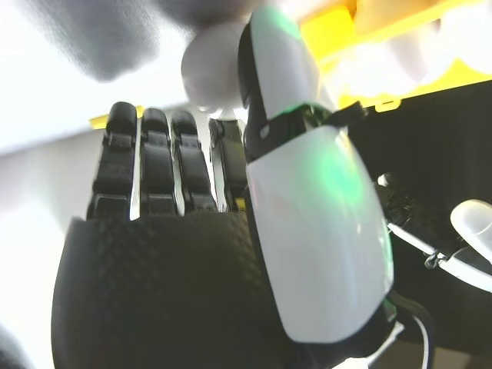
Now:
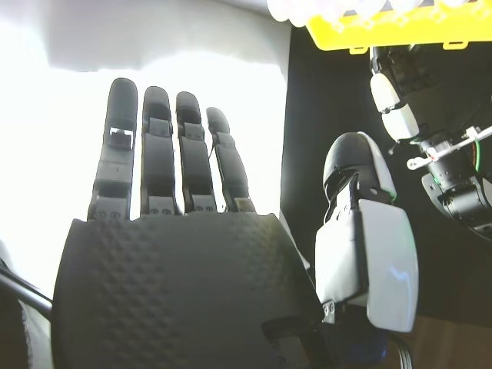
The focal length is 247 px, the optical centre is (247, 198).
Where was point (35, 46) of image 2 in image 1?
[52, 222]
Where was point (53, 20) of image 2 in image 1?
[60, 194]
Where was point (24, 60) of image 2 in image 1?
[46, 238]
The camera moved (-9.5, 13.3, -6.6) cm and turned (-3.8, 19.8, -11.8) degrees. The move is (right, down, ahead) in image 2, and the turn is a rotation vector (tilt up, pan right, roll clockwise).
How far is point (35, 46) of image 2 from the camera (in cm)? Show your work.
Same point in image 1: (52, 222)
Lens distortion: too large to triangulate
Depth by eye ≈ 27.1 cm
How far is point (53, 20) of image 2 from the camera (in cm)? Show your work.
Same point in image 1: (60, 194)
Lens distortion: too large to triangulate
Depth by eye ≈ 27.5 cm
